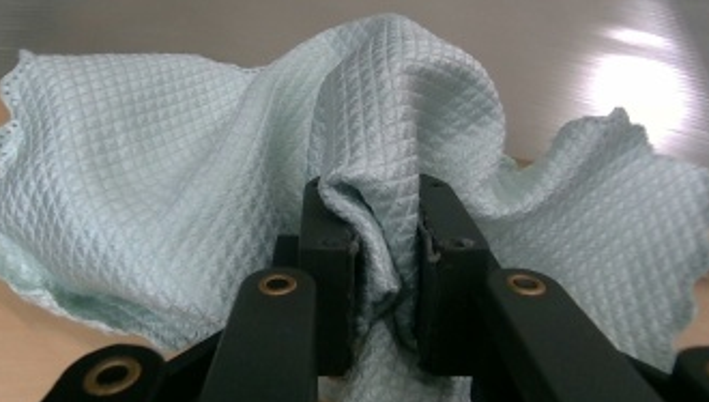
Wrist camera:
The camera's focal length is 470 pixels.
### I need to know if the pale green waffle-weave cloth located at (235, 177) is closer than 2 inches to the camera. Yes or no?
No

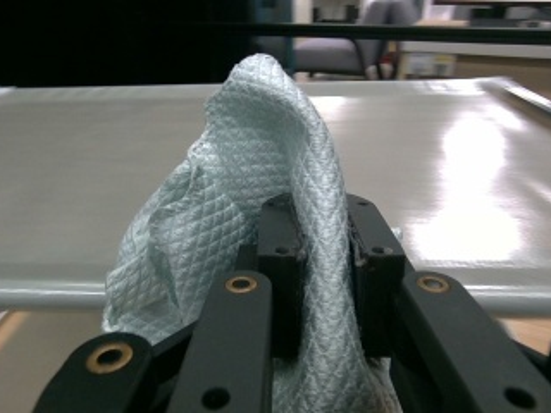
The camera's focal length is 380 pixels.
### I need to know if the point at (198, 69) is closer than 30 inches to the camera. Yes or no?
No

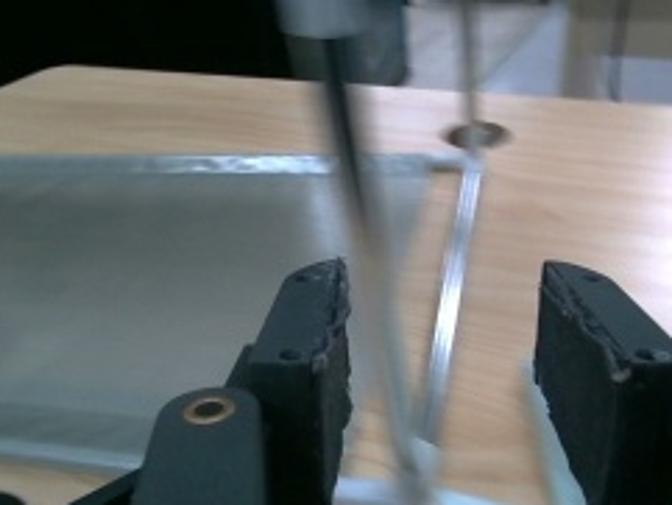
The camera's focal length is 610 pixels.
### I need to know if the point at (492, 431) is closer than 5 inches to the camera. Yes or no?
No

